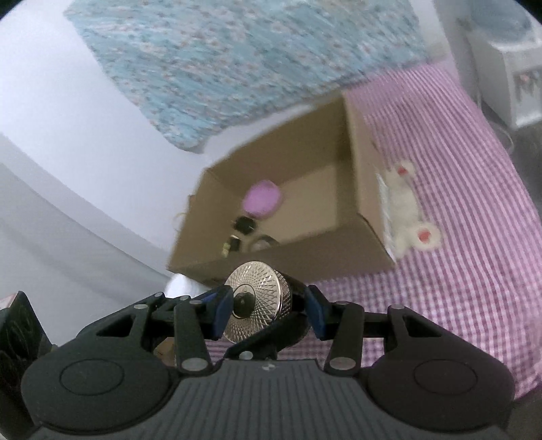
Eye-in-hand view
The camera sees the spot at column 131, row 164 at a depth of nine hundred twenty-five millimetres.
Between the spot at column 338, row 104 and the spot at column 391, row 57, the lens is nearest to the spot at column 338, row 104.
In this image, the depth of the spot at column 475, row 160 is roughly two hundred thirty-four millimetres.
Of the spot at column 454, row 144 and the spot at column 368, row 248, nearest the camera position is the spot at column 368, row 248.
